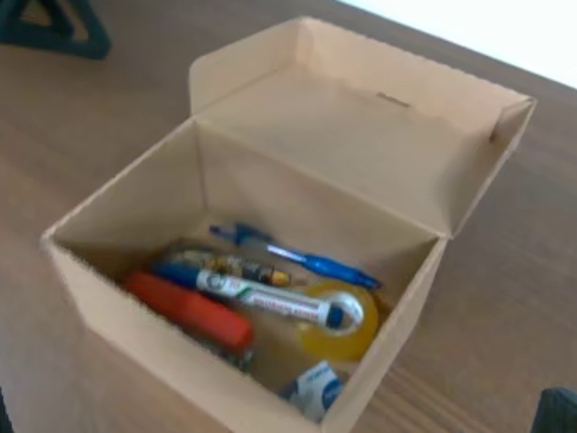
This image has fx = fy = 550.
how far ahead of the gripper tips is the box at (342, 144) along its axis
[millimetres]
287 mm.

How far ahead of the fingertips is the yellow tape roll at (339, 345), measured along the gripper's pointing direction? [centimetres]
22.0 cm.

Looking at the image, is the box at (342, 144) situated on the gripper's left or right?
Right.

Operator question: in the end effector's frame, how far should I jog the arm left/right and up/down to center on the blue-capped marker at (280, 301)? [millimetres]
Right by 3 mm; down by 134 mm.

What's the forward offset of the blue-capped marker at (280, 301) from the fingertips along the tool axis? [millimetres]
232 mm.

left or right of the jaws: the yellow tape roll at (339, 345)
Right.

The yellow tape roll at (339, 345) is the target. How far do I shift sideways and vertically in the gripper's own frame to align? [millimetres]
Right by 42 mm; down by 160 mm.

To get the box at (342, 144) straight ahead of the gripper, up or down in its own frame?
Down.

